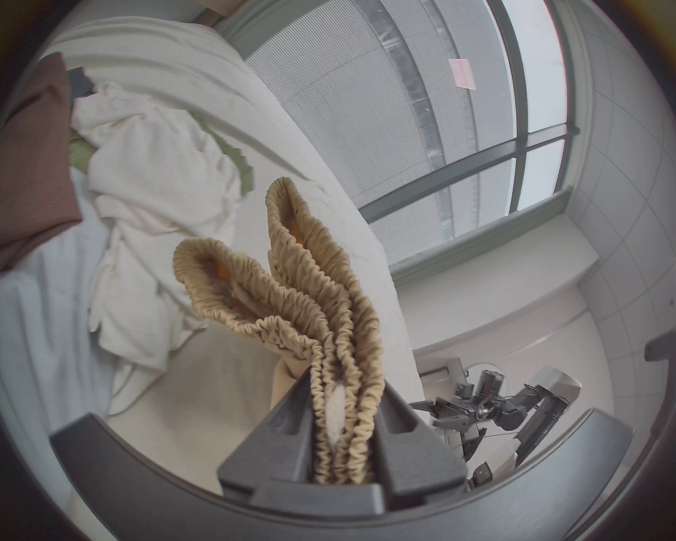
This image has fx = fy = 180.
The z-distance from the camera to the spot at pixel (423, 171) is 1.23 m.
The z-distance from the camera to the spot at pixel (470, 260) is 1.82 m.
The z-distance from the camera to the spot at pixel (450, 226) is 1.57 m.
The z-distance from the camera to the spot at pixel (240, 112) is 0.32 m.
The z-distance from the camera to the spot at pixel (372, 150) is 1.08 m.
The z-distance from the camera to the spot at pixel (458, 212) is 1.45 m.
